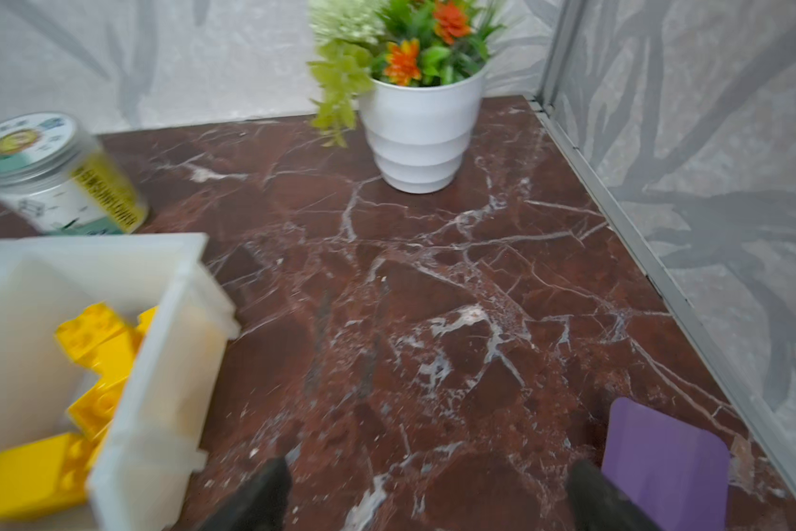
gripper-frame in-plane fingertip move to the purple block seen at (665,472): right 0.155 metres and down 0.102 metres
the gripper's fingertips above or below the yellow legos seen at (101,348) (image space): below
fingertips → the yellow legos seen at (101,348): 0.246 metres
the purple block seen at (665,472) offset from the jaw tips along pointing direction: 0.070 metres
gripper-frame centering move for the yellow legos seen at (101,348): left 0.213 metres and down 0.043 metres
